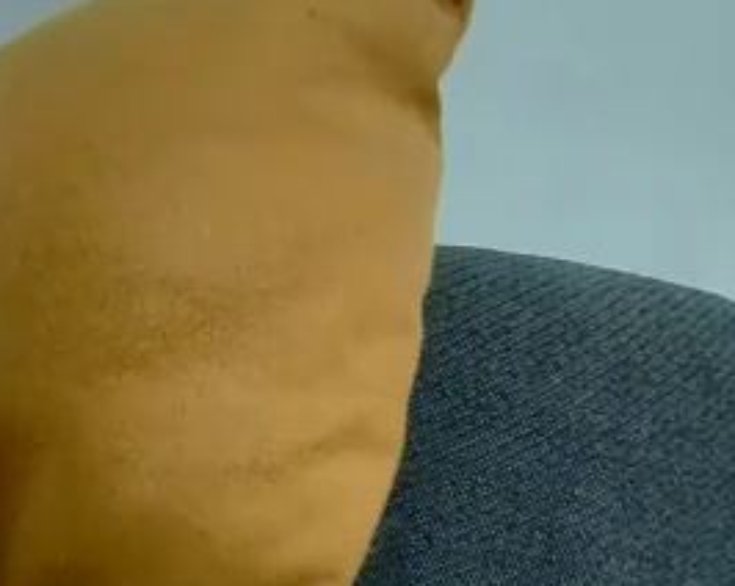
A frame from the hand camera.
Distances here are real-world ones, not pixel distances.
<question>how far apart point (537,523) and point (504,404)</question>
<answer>5.3 centimeters</answer>
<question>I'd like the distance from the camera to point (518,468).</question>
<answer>17.6 centimeters</answer>
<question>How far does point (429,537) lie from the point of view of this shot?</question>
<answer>17.1 centimeters</answer>
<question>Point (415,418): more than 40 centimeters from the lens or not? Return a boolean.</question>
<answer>False</answer>
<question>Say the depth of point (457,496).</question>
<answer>17.4 centimeters</answer>
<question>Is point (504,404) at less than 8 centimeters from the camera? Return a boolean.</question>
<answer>False</answer>
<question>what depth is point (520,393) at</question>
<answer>18.2 centimeters</answer>
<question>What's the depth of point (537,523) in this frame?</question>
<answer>17.2 centimeters</answer>
